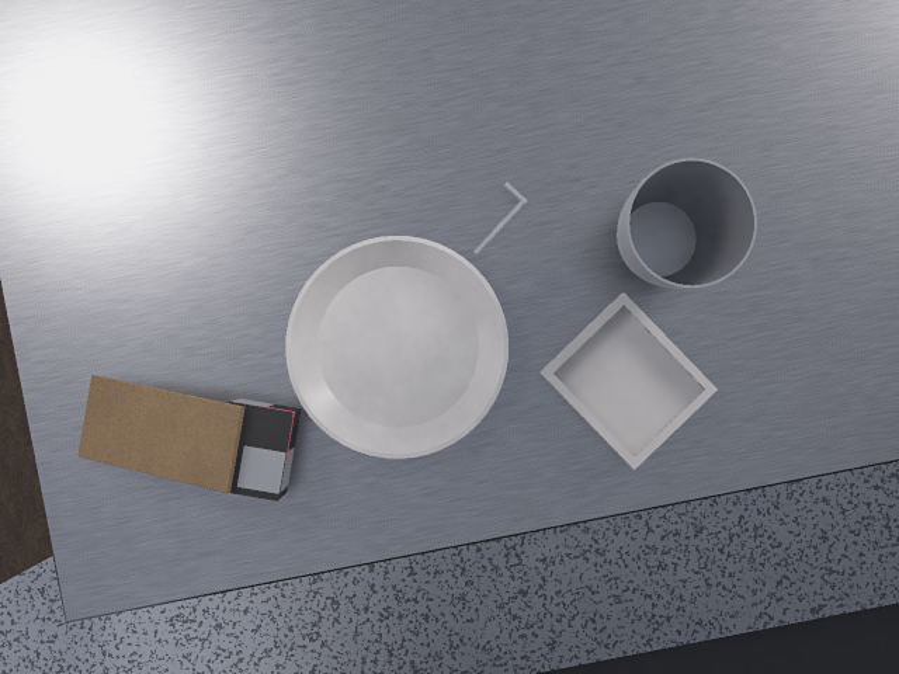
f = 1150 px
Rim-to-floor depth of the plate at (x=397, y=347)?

roughly 17 mm

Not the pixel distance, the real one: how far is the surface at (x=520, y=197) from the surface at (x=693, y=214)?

roughly 136 mm

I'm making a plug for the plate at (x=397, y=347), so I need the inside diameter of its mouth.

roughly 167 mm

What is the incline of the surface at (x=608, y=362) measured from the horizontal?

roughly 0°

